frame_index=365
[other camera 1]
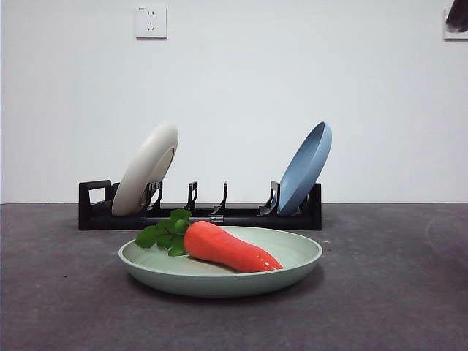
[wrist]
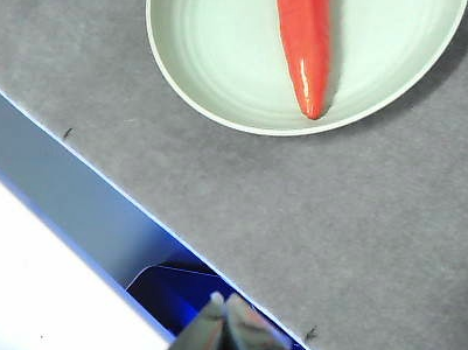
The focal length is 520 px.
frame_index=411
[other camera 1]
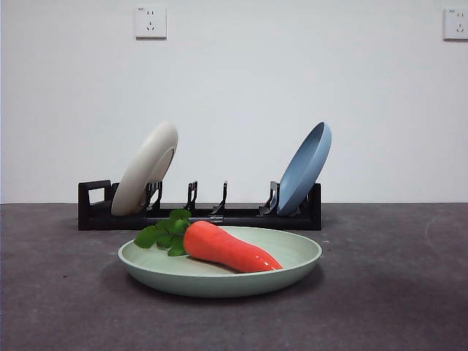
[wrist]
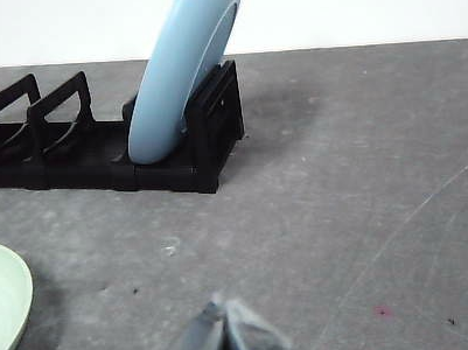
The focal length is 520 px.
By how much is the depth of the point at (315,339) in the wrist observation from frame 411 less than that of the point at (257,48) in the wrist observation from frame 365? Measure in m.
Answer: 0.065 meters
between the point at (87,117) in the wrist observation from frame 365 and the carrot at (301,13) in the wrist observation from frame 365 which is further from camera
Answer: the point at (87,117) in the wrist observation from frame 365
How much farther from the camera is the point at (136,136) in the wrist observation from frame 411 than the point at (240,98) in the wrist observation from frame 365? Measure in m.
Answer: 0.059 meters
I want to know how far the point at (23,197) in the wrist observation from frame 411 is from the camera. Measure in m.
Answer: 0.484 meters
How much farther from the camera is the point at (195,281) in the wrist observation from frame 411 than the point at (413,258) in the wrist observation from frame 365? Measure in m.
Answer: 0.054 meters
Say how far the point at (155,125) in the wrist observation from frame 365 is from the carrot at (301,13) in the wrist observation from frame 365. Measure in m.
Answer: 0.120 meters
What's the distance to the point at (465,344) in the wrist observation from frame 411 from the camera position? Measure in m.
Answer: 0.276 meters
